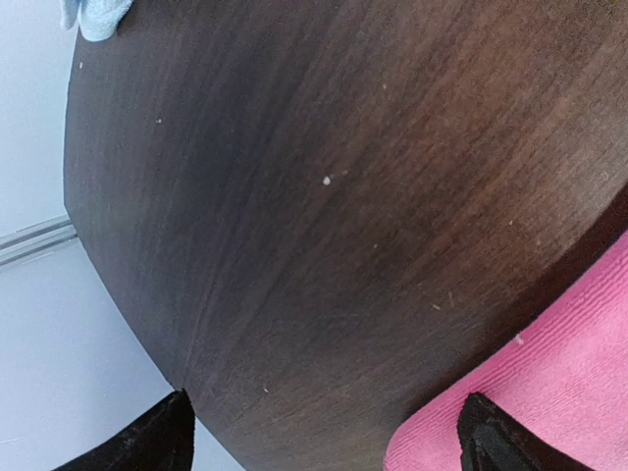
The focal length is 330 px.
Depth of point (x=201, y=101) from the viewer, in cm?
13.3 cm
what depth is point (x=271, y=375) at
In cm, please.
16.9 cm
Straight-line distance, point (x=348, y=218) to point (x=553, y=172), in cm?
6.6 cm
Which of point (x=88, y=172) or point (x=348, y=218) is the shorter distance from the camera?
point (x=348, y=218)
depth of point (x=463, y=297)
In cm, please.
9.6 cm
What's the distance between point (x=88, y=172) and point (x=271, y=375), in cm?
24.0 cm
Camera distance of point (x=553, y=172), in cm?
7.1 cm
